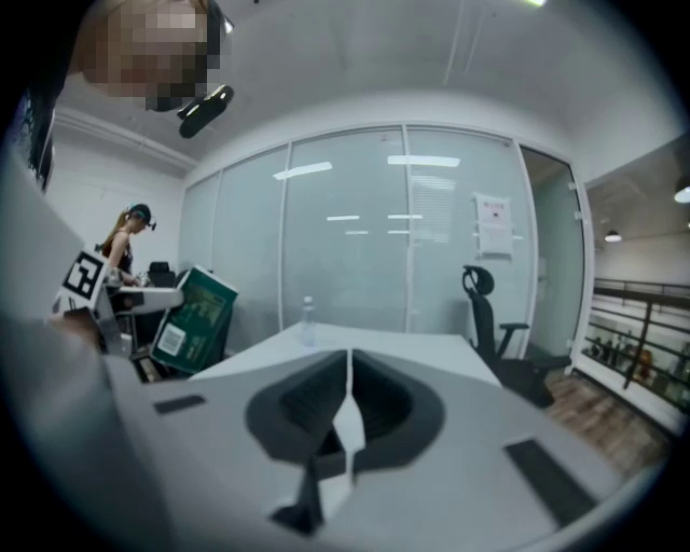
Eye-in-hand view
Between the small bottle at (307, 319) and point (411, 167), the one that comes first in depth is the small bottle at (307, 319).
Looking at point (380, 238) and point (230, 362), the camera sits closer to point (230, 362).
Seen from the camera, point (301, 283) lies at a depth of 134.5 cm.
